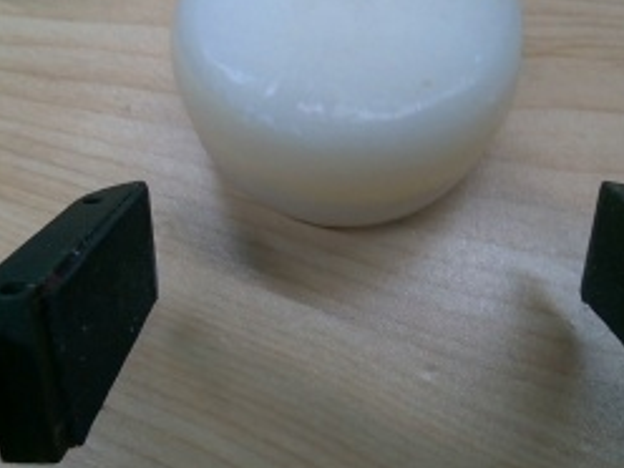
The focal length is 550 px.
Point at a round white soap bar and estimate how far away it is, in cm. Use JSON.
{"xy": [348, 26], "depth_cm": 9.3}
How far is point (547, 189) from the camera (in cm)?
12.1
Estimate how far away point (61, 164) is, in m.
0.125
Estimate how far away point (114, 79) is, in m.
0.136
